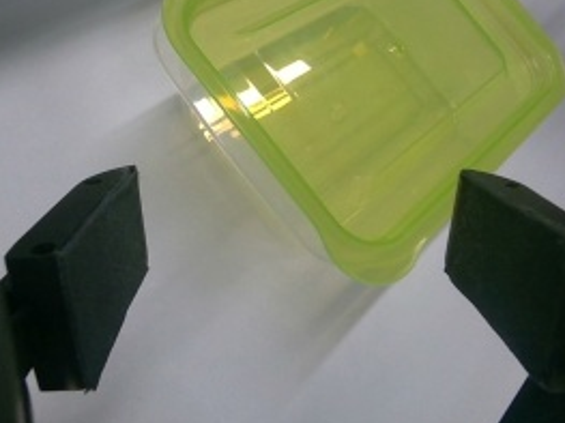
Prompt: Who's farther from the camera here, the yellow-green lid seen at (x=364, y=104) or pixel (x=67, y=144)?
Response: the yellow-green lid seen at (x=364, y=104)

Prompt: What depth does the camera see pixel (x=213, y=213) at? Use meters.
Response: 0.173 meters

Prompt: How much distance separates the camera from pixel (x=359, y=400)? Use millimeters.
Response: 171 millimeters

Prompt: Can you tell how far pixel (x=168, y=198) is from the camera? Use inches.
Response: 6.6 inches

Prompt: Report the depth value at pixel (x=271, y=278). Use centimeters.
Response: 17.3 centimeters

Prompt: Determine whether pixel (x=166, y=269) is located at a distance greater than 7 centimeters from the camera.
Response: yes

